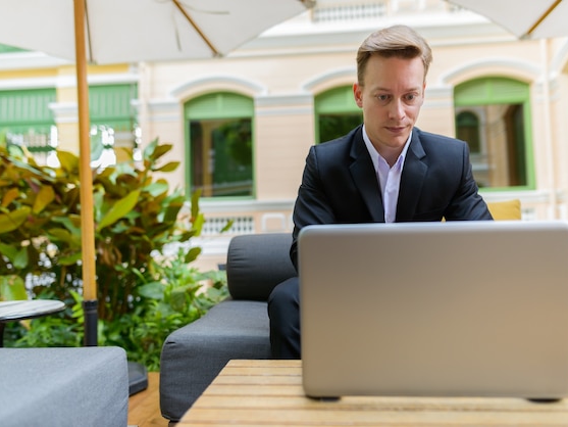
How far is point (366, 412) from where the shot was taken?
2.54ft

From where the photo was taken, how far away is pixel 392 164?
1.48 m

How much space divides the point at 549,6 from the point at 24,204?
2923 millimetres

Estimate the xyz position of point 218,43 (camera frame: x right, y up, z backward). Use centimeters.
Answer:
(-36, 95, -296)

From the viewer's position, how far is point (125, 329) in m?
2.98

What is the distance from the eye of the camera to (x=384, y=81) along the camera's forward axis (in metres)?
1.22

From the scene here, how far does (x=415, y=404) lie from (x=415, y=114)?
28.0 inches

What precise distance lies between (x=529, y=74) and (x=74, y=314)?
6299 mm

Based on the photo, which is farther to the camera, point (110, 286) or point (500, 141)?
point (500, 141)

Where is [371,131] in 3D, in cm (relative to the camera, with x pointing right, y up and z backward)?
(23, 21, -137)

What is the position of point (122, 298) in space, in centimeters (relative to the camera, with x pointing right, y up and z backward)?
(-93, -49, -308)

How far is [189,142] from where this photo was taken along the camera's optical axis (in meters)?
7.38

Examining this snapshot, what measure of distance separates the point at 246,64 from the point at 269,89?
476mm

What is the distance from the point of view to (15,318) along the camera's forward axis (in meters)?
1.63

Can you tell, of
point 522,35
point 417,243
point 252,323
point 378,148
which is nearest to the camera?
point 417,243

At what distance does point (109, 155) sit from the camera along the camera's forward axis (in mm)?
7103

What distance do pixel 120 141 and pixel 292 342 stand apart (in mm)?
6474

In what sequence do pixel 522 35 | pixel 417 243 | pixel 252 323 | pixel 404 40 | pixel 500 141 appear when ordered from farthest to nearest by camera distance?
pixel 500 141, pixel 522 35, pixel 252 323, pixel 404 40, pixel 417 243

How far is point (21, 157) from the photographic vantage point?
9.78ft

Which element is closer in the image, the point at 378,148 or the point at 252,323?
the point at 378,148

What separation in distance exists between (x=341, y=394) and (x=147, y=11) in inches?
93.7

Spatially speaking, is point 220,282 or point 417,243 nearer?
point 417,243

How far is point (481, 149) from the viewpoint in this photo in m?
7.14
